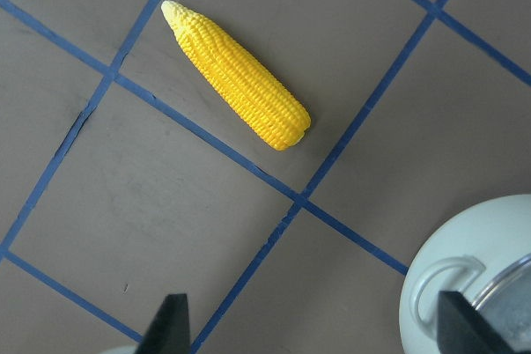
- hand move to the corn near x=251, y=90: 37 mm to the left, then 95 mm up, then 227 mm forward
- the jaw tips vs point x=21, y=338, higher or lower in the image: higher
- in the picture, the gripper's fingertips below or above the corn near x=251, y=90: below
